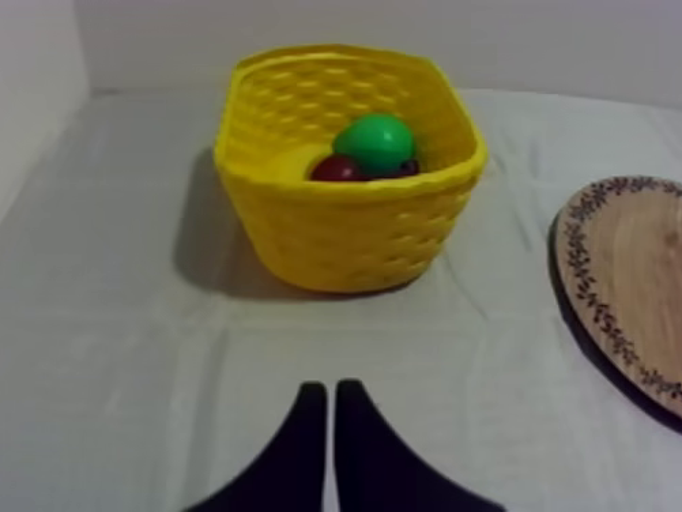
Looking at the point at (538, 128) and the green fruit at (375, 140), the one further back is the point at (538, 128).
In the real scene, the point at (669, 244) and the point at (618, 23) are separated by 338 mm, point to point.
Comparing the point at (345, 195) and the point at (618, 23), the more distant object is the point at (618, 23).
